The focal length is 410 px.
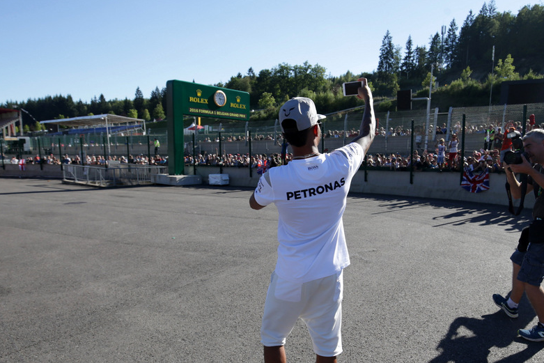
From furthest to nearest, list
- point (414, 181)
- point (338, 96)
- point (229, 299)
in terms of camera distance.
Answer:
1. point (338, 96)
2. point (414, 181)
3. point (229, 299)

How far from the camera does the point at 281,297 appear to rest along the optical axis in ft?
7.70

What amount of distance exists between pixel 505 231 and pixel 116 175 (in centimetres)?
2121

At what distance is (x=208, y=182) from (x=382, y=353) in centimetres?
2145

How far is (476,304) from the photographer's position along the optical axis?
4.38 m

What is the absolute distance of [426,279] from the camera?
532 cm

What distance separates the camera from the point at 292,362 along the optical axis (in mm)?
3339

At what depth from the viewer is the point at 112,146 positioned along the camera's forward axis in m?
40.8

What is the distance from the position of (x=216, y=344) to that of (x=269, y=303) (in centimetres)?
162

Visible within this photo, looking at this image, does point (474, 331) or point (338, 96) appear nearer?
point (474, 331)

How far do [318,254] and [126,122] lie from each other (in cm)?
4193

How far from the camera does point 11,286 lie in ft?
18.9

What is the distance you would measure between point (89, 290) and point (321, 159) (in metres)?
4.35

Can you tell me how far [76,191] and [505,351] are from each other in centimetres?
2027

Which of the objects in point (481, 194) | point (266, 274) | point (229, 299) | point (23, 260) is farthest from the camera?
point (481, 194)

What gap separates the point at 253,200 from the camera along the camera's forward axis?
2.51 m

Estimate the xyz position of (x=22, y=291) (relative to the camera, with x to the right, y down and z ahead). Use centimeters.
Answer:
(-320, 145, 555)

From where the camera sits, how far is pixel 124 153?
42.5 metres

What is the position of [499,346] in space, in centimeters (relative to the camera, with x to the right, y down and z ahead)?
(210, 152, 344)

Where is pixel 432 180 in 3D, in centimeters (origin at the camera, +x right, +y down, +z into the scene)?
(615, -4, 1495)

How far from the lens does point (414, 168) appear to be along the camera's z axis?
52.1 feet

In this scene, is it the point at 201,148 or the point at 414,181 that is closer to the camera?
the point at 414,181

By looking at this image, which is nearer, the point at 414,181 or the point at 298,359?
the point at 298,359
